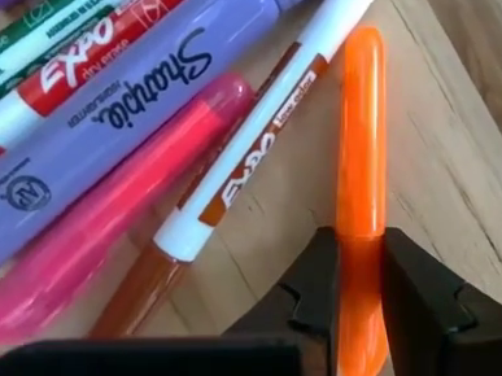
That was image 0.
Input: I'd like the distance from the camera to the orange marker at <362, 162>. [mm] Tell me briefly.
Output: Its depth is about 96mm.
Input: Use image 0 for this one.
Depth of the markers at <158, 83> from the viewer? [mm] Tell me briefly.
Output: Somewhere near 96mm.
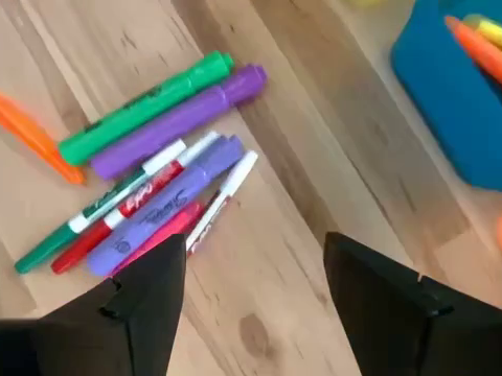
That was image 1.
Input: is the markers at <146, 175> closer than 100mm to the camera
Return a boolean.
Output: False
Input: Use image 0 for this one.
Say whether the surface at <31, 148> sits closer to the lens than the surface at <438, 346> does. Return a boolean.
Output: False
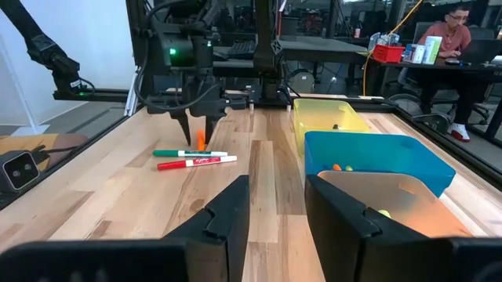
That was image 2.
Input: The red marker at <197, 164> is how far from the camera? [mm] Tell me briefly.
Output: 446mm, roughly.
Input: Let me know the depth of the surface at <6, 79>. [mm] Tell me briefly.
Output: Approximately 2198mm.
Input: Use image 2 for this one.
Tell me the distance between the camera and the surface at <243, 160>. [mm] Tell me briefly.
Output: Approximately 475mm.
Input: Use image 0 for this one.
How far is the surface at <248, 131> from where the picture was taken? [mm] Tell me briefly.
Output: The surface at <248, 131> sits about 101mm away.
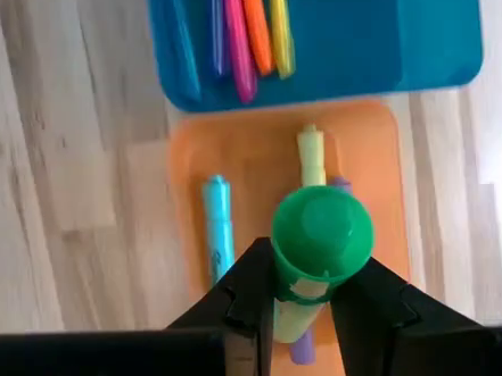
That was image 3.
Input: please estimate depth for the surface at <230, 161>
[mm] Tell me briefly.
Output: 257mm from the camera.
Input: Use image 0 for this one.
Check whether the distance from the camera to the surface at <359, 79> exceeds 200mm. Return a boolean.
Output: False
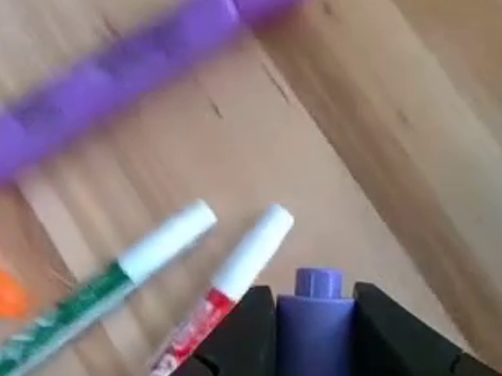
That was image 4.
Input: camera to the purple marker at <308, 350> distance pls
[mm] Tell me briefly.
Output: The purple marker at <308, 350> sits about 89mm away.
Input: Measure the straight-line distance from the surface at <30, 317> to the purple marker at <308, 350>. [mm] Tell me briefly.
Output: Roughly 104mm.
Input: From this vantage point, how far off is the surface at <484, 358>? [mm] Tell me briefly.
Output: Its depth is about 151mm.
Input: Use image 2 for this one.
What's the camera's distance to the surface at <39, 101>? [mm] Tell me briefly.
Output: 2441mm from the camera.
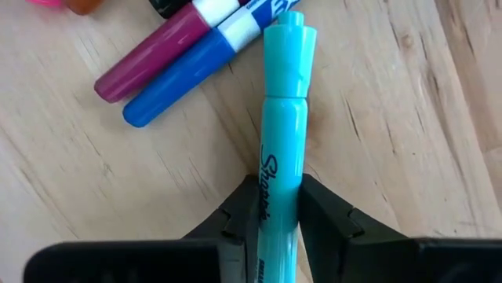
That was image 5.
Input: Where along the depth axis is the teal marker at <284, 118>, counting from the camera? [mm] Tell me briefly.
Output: It's 78mm away.
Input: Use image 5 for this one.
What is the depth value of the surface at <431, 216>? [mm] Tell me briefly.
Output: Depth: 109mm.
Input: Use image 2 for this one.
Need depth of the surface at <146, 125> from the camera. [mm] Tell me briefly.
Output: It's 611mm away.
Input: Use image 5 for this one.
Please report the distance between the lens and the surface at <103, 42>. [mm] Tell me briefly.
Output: Roughly 88mm from the viewpoint.
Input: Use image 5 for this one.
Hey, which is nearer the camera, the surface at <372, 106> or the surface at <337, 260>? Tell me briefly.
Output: the surface at <337, 260>
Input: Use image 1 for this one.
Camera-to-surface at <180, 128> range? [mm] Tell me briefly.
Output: 210mm from the camera.
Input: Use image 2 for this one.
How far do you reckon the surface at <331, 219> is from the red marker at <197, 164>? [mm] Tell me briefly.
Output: 392mm or so.
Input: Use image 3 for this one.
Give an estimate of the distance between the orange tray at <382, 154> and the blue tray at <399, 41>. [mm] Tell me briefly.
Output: Estimated: 85mm.
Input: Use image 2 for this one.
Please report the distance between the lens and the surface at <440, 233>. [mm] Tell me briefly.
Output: Close to 267mm.
